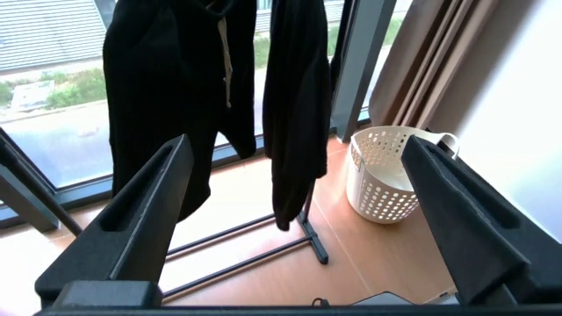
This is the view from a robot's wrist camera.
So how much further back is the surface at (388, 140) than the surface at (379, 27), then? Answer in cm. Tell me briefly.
The extra depth of the surface at (388, 140) over the surface at (379, 27) is 28 cm.
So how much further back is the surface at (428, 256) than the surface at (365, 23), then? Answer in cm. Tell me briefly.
The extra depth of the surface at (428, 256) over the surface at (365, 23) is 21 cm.
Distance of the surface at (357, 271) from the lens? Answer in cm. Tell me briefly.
The camera sees the surface at (357, 271) at a depth of 122 cm.
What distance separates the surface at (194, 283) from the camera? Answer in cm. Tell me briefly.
From the lens, the surface at (194, 283) is about 114 cm away.
